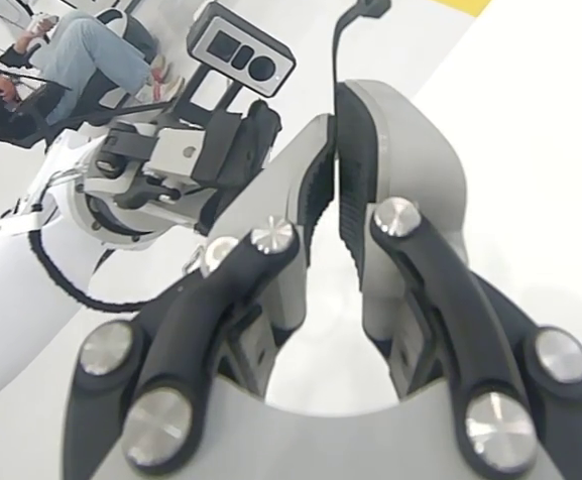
**Question:** Can you tell how far point (x=341, y=264) is from the camera in m? Roughly is fine.
**Answer:** approx. 0.5 m

**Question:** How far from the camera would you say point (x=184, y=19) is in m? Roughly is fine.
**Answer:** approx. 2.6 m

**Question:** Give me the direct distance from point (x=341, y=264) to point (x=184, y=19). Answer in m. Roughly is fine.
**Answer:** approx. 2.6 m

**Question:** Which is closest to the camera between point (x=420, y=285) and point (x=131, y=39)?
**Answer:** point (x=420, y=285)

**Question:** Is point (x=112, y=25) nearer than 5 m to the camera or not?
**Answer:** yes

**Question:** What distance separates point (x=257, y=342) from the camera in m? Roughly is fine.
**Answer:** approx. 0.1 m

